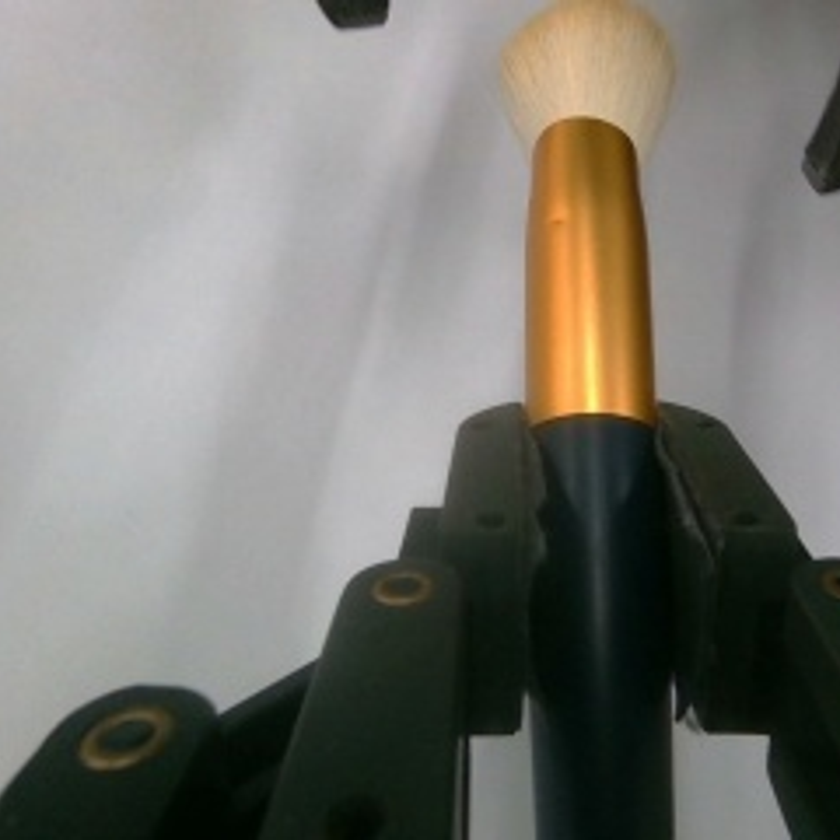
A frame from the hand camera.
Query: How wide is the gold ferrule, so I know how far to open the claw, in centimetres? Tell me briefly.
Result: Edge to edge, the gold ferrule spans 1.5 centimetres.
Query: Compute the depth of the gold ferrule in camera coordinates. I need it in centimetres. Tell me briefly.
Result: The camera sees the gold ferrule at a depth of 8.6 centimetres.
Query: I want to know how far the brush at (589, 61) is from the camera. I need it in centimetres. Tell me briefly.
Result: Relative to the camera, the brush at (589, 61) sits at a depth of 9.7 centimetres.
